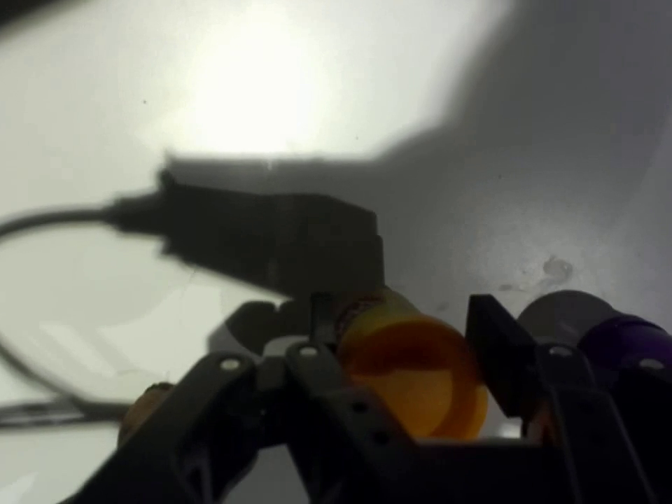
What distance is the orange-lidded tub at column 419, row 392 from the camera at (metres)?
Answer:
0.16 m
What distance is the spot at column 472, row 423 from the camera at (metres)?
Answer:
0.16 m
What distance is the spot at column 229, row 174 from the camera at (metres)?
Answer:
0.20 m
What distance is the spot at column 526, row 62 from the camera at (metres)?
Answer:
0.20 m
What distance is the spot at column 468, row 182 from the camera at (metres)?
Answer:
0.21 m
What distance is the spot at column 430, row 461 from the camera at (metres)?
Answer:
0.08 m
